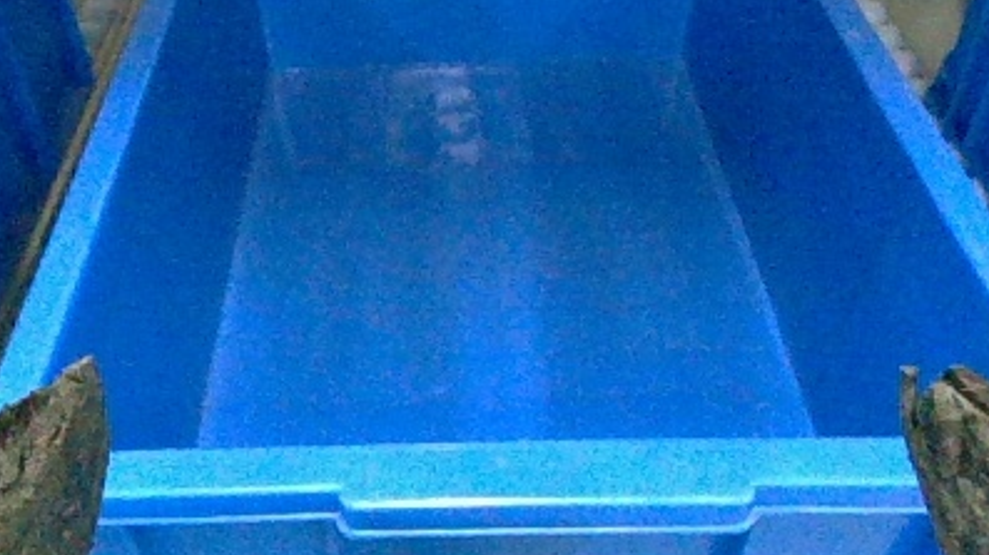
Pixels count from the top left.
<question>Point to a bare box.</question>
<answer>[544, 506]</answer>
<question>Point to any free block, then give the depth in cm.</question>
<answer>not in view</answer>
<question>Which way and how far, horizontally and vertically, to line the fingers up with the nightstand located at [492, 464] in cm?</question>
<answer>nightstand not found</answer>
